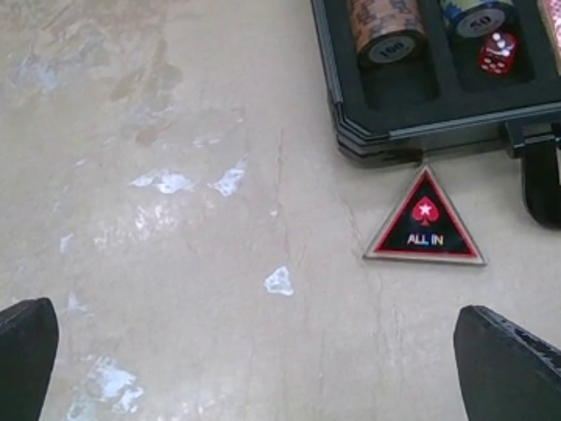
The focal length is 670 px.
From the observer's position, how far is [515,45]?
37.0 centimetres

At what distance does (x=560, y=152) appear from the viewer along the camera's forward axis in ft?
1.289

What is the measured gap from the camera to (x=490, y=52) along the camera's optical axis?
371mm

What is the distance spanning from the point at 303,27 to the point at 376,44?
0.089 metres

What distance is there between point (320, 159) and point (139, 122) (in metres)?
0.118

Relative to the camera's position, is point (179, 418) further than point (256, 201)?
No

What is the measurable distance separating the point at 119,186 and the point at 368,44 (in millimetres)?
175

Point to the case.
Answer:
(312, 14)

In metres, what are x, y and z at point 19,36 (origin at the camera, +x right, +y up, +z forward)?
(-0.177, 0.118, 0.456)

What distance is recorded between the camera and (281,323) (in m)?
0.388

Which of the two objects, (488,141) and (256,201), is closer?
(488,141)

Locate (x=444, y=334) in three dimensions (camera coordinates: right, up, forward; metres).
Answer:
(0.093, -0.070, 0.378)

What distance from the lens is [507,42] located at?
0.369 metres

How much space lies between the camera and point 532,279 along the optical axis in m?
0.382

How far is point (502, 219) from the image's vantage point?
392mm

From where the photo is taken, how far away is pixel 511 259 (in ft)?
1.266

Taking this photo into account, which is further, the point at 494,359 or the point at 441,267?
the point at 441,267

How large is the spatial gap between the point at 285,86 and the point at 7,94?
0.607 feet
